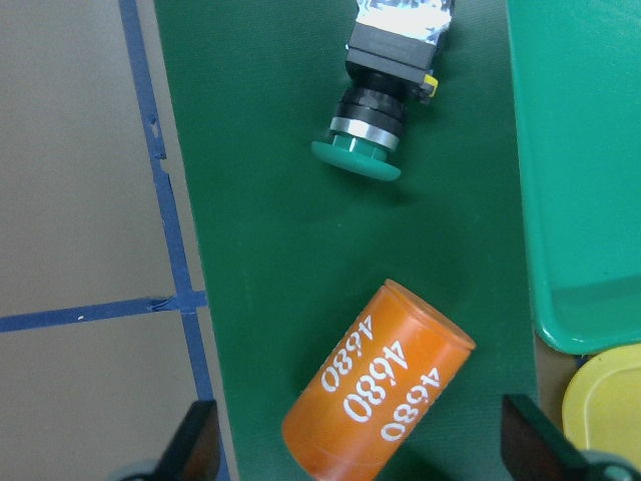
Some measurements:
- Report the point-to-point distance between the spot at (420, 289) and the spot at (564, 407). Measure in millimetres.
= 129
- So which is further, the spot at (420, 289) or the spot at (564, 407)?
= spot at (564, 407)
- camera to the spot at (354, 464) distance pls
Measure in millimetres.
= 177
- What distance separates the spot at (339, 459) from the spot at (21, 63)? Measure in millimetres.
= 278
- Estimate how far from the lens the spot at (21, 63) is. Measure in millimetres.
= 271
